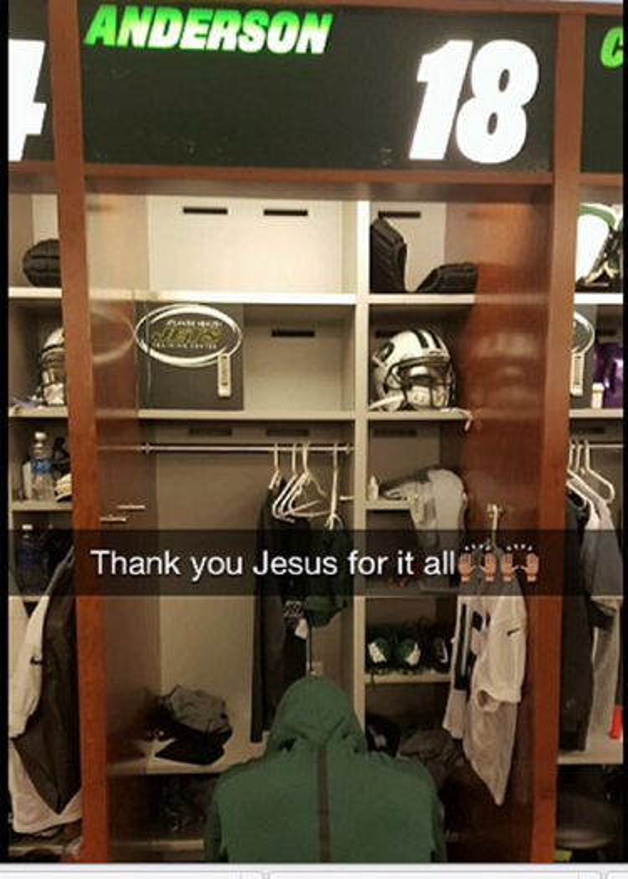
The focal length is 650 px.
Input: I'd like the distance from the camera to the white football helmet at <412, 372>. [feet]
Output: About 6.5 ft.
Input: Range to the metal hanging rod at <243, 447>? [feet]
Output: About 6.8 ft.
Input: What is the distance between the camera and the water bottle at <42, 471>? [feet]
Output: About 6.1 ft.
Input: How far away does the surface at <389, 704> sit from the point where this was shot? [feet]
Output: About 7.6 ft.
